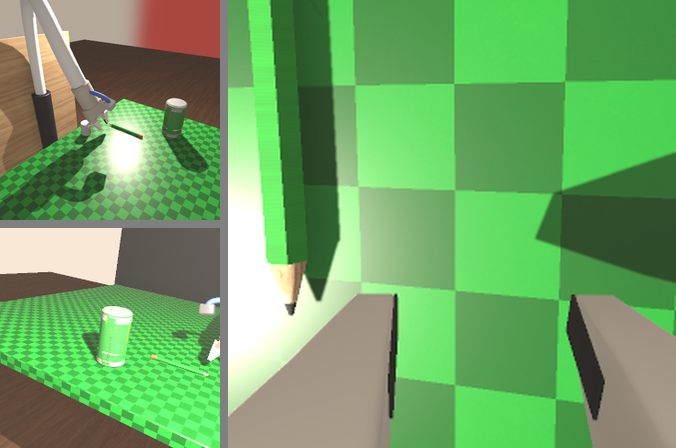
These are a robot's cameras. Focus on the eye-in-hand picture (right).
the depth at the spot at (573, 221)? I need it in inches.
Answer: 4.7 in.
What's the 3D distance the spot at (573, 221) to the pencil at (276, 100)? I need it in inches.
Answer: 2.5 in.
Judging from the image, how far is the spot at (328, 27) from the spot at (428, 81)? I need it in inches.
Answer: 1.0 in.
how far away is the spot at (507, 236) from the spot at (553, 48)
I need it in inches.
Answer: 1.5 in.
